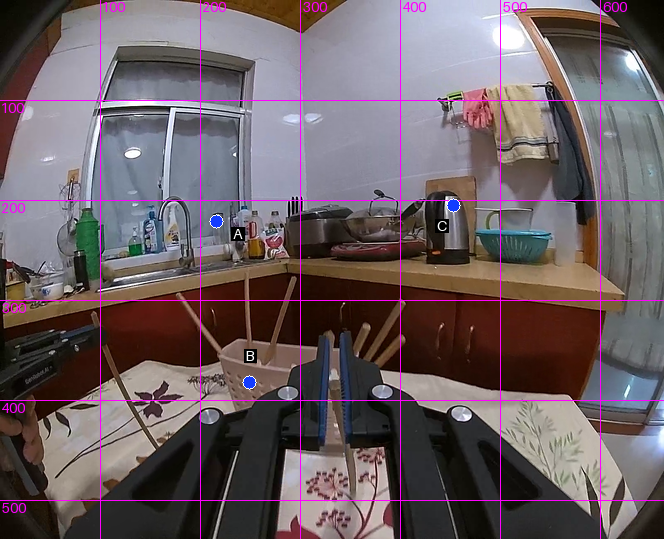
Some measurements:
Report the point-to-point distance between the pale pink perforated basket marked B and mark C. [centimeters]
71.6 cm
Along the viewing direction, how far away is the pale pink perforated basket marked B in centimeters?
30.3 cm
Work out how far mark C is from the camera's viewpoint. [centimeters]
69.6 cm
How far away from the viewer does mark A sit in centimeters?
144.7 cm
